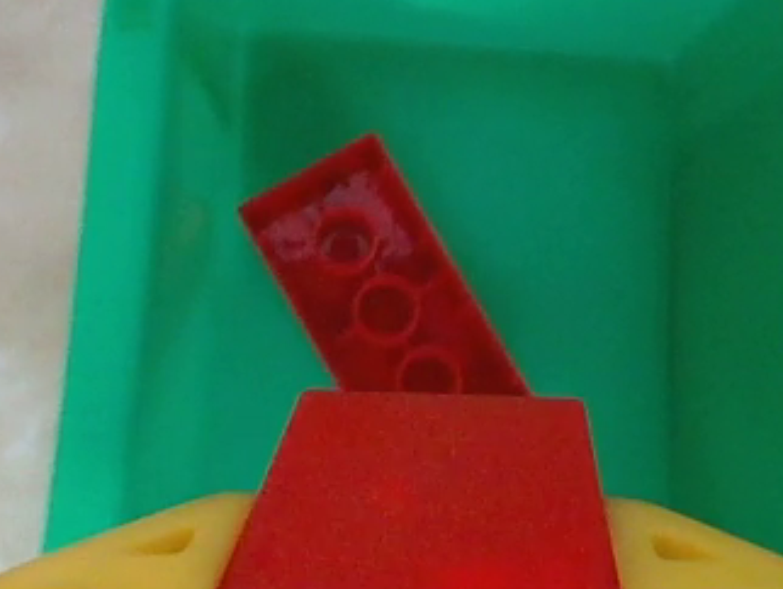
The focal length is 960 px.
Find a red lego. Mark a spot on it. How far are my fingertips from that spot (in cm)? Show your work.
Where the fingertips would meet: pixel (419, 554), depth ≈ 9.4 cm
Red lego: pixel (382, 300), depth ≈ 18.7 cm
Forward = object depth − fingertip depth = 18.7 − 9.4 = 9.3 cm
Right of the fingertips ≈ -0.6 cm
Down from the fingertips ≈ -1.6 cm
Distance = √(forward² + right² + down²) = √(9.3² + (-0.6)² + (-1.6)²) = 9.5 cm
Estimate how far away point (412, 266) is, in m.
0.188
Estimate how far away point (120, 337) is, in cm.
13.1
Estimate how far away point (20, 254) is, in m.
0.207
